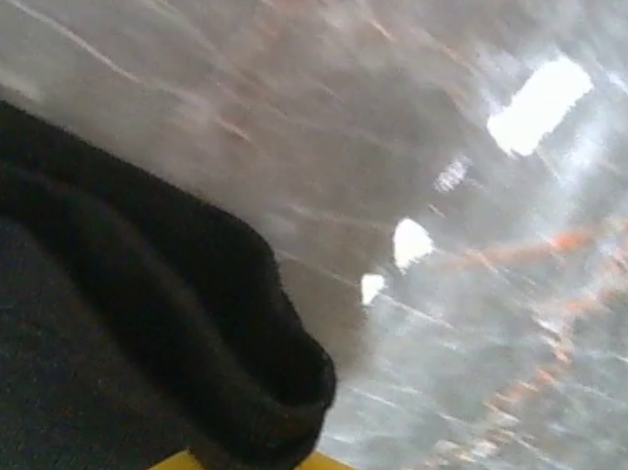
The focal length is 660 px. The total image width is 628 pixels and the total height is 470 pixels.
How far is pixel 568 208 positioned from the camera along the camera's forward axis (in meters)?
0.093

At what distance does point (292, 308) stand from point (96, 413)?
0.108 feet

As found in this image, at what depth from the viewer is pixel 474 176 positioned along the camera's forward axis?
0.089 m

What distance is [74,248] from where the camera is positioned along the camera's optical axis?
0.273 ft

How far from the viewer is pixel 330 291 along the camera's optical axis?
94 mm

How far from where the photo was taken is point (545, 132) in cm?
8.8

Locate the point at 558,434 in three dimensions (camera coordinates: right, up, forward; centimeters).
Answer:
(4.0, -3.3, 11.1)

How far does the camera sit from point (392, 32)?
80mm

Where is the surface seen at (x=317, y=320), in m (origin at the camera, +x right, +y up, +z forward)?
(0.000, -0.012, 0.096)

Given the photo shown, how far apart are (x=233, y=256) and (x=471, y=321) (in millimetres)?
37

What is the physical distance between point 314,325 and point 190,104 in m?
0.037

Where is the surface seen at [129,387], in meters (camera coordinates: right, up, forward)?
(-0.025, -0.021, 0.088)

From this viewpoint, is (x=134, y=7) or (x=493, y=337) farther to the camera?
(x=493, y=337)

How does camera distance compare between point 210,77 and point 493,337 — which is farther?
point 493,337

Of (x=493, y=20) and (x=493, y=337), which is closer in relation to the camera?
(x=493, y=20)

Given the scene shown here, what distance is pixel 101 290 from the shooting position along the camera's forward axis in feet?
0.280

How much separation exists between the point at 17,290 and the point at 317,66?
1.94 inches

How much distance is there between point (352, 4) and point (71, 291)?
51 millimetres

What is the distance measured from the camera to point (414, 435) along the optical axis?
0.108 m

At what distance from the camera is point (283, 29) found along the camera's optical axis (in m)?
0.078
